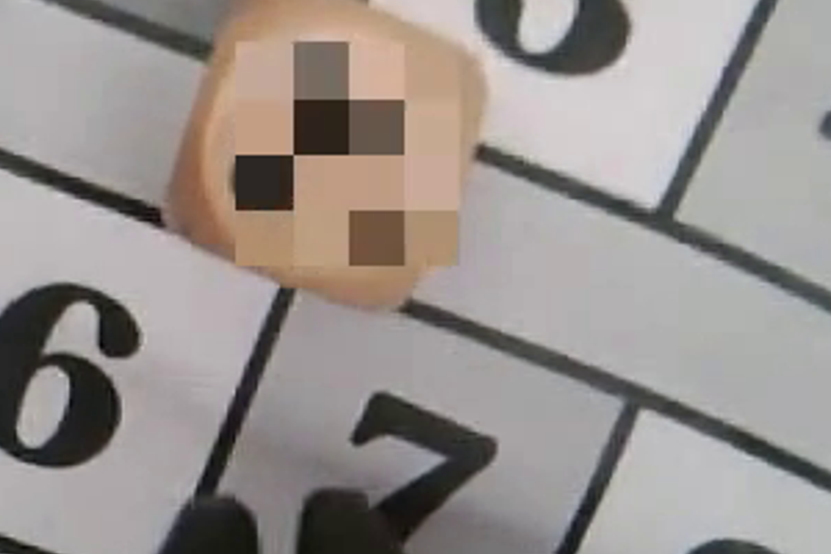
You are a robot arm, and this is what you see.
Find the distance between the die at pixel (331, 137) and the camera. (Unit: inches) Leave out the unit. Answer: 5.5
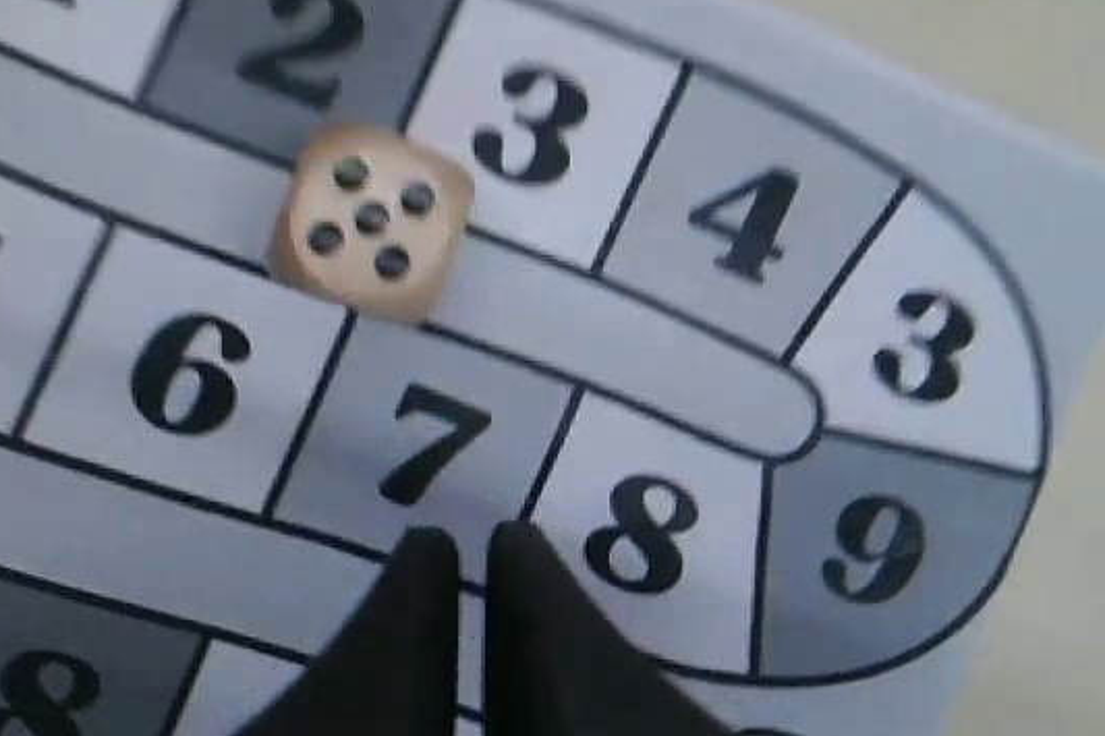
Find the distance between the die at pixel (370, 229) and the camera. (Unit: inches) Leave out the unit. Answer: 6.4
